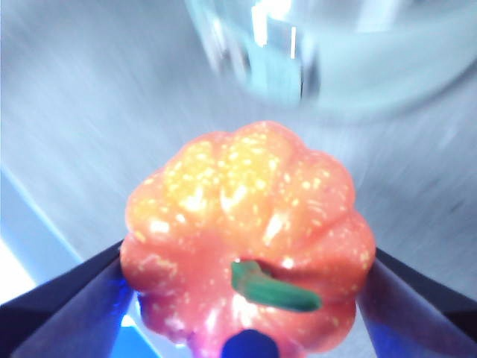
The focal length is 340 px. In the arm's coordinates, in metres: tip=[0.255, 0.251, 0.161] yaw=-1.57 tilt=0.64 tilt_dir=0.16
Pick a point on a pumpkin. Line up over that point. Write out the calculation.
Pumpkin: pixel (250, 239)
Where the gripper would land: (244, 242)
Error right in the picture ≈ 0.007 m
Error up in the picture ≈ -0.002 m
Picture right, in the arm's axes = (cos(yaw), sin(yaw)) = (cos(-1.57), sin(-1.57)) = (0.001, -1.000)
Picture up, in the arm's axes = (-sin(yaw), cos(yaw)) = (1.000, 0.001)
Move = error right × picture right + error up × picture up = 0.007 × (0.001, -1.000) + (-0.002) × (1.000, 0.001) = (-0.002, -0.007) m
Goal = tip + move = (0.255, 0.251) + (-0.002, -0.007) = (0.253, 0.244) m
Distance to move = √((-0.002)² + (-0.007)²) = 0.007 m
Already lined up (within 0.02 m)? 0.007 < 0.02, so yes
